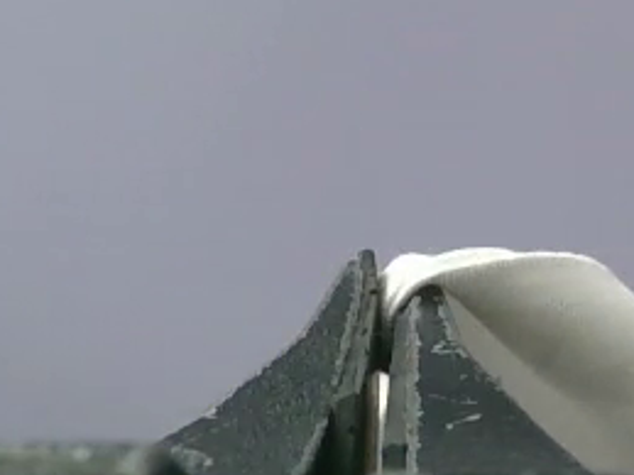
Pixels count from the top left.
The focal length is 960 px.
What is the distance between the camera and the spot at pixel <6, 439> (millimeters)? Roughly 784 millimetres.
What is the distance between the camera and the spot at pixel <135, 86> (millimeters)? Roughly 795 millimetres.
What is the distance between the camera and the spot at pixel <23, 179> (millimeters)? Roughly 785 millimetres.
What is the distance between the camera and the spot at pixel <549, 456> (millimeters)? Roughly 75 millimetres.
What is the distance between the camera and the spot at pixel <62, 1> (millimeters)? Roughly 786 millimetres.
What is the distance between the camera and the spot at pixel <581, 172> (millimeters)? Roughly 845 millimetres.
